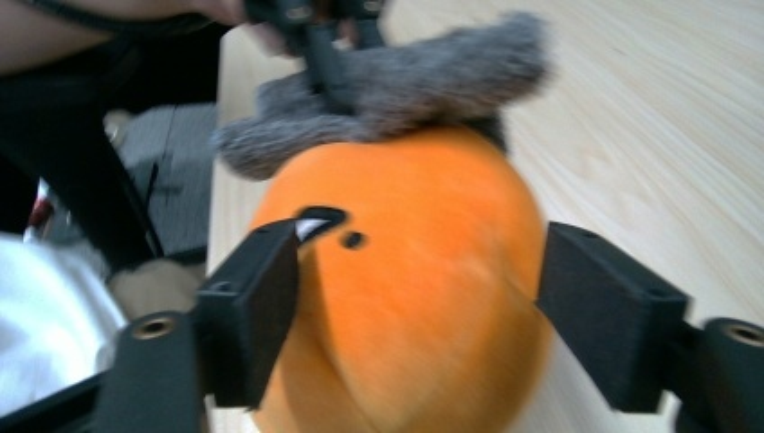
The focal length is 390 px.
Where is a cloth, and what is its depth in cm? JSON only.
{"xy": [406, 82], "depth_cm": 13.8}
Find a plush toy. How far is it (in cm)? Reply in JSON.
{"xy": [406, 181], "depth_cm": 13.2}
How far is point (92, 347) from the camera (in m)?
0.25
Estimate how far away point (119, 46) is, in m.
0.33
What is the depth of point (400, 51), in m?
0.14
